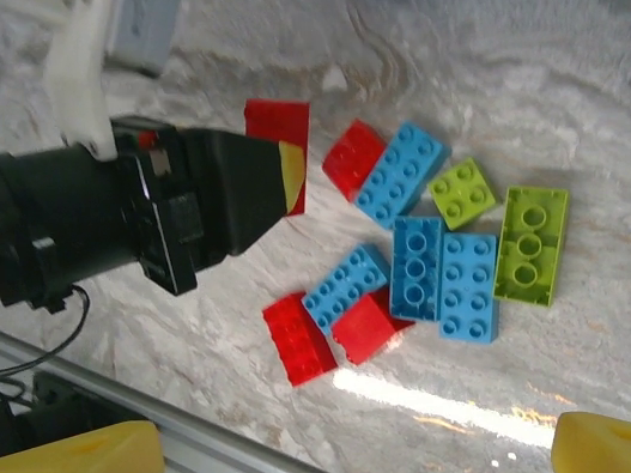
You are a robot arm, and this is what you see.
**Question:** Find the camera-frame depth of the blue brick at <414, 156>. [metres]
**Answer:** Roughly 0.291m from the viewpoint.

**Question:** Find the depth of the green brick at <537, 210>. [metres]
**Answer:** Roughly 0.256m from the viewpoint.

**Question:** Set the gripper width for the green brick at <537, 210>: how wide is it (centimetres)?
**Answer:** 3.2cm

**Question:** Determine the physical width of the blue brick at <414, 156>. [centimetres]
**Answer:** About 3.4cm, judging by the image.

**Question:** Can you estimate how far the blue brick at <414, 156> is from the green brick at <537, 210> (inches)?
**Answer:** Roughly 3.2in.

